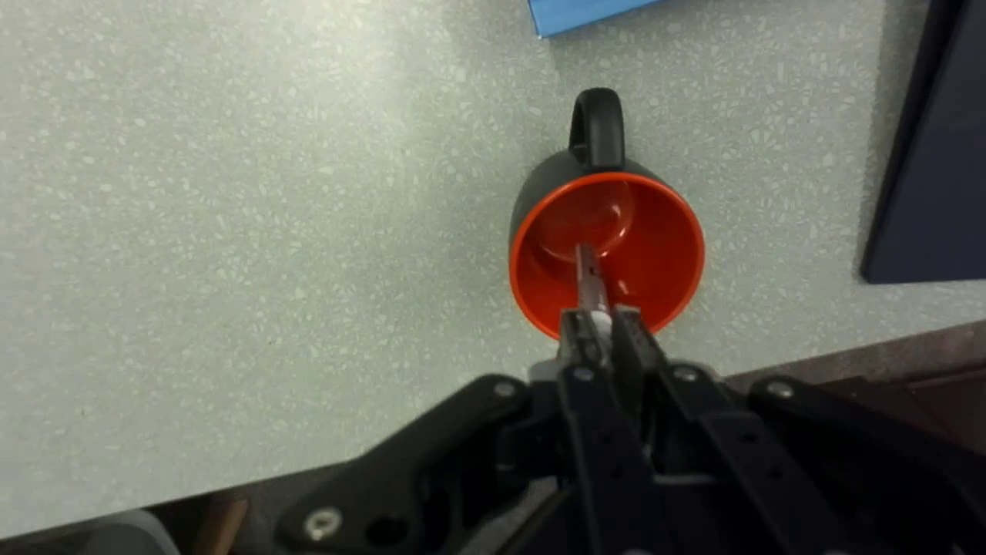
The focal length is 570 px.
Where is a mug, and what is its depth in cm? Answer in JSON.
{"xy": [594, 199], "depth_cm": 31.9}
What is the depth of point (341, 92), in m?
0.302
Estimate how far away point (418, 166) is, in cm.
32.1
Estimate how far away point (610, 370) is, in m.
0.141
